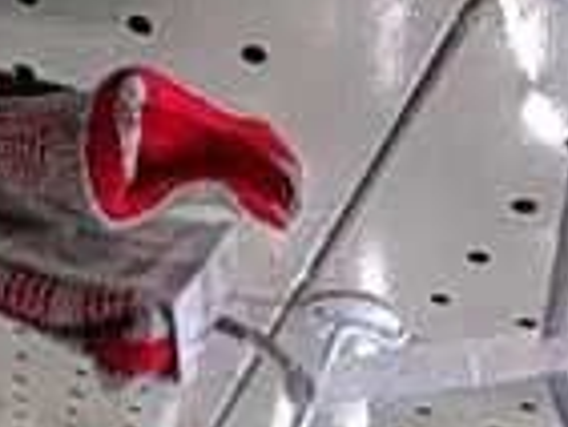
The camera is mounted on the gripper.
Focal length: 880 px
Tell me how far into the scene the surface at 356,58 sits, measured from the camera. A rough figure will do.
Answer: Approx. 8 inches
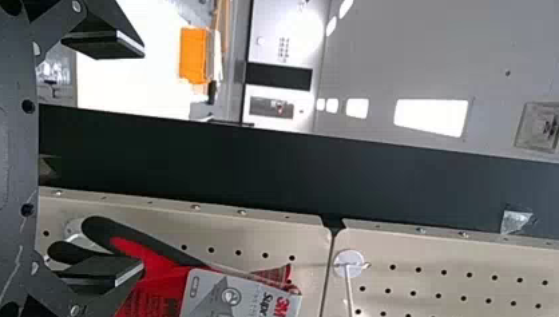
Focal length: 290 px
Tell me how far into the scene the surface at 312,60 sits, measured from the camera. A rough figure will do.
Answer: Approx. 157 inches
